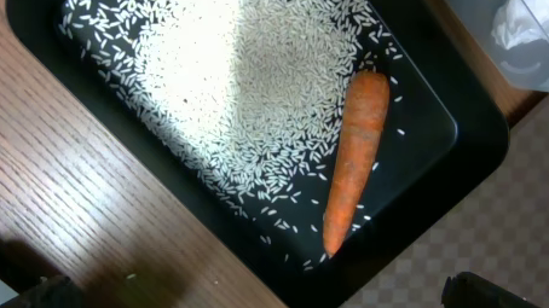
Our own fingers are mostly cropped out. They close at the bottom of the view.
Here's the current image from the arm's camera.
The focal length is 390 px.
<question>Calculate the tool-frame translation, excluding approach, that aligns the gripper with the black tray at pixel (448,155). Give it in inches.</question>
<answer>Right: 6 inches, then down: 2 inches</answer>
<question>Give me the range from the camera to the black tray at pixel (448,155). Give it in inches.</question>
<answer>11 inches</answer>
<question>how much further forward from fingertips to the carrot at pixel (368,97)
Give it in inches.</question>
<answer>7 inches</answer>
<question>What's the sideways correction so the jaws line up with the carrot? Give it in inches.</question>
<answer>Right: 3 inches</answer>
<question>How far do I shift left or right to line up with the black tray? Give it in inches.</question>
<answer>Right: 6 inches</answer>
